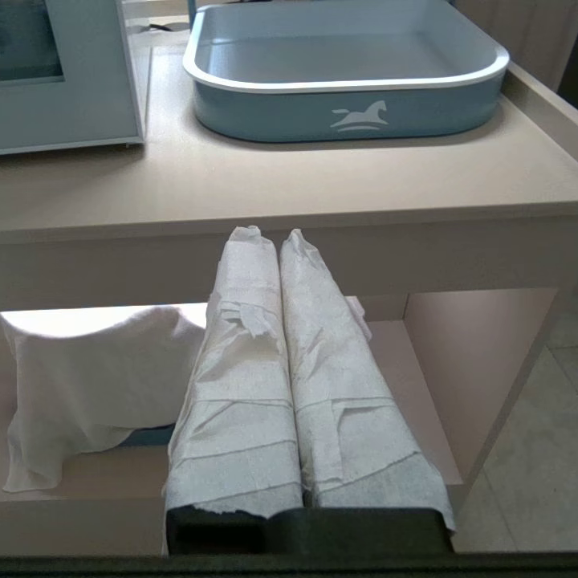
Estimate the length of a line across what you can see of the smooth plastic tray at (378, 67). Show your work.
Physical span: about 31.8 cm
Edges: (190, 75), (507, 63)
Span in pixels = sqrt((507 - 190)^2 + (75 - 63)^2) = 317 px
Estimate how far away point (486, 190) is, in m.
0.449
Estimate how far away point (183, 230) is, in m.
0.441
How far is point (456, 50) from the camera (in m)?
0.642
